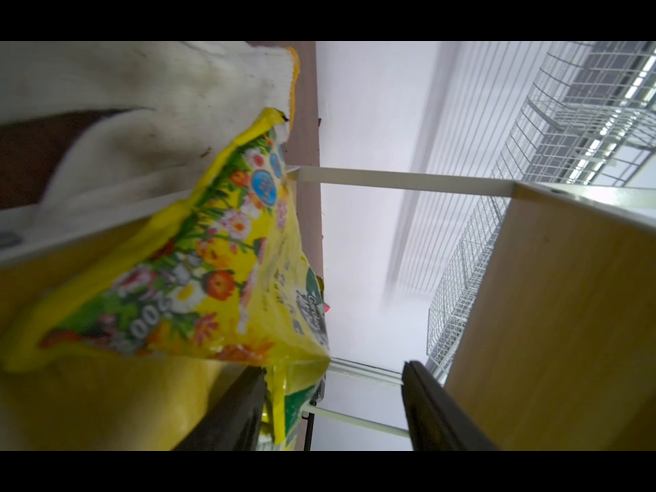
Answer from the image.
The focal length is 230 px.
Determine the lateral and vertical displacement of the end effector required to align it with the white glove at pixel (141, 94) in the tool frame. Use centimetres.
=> 7.1 left, then 9.6 up
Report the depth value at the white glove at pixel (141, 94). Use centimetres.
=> 8.6
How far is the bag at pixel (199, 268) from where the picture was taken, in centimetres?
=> 6.6
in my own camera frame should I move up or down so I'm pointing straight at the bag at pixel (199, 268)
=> up
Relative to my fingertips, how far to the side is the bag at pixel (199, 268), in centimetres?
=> 3.8 left
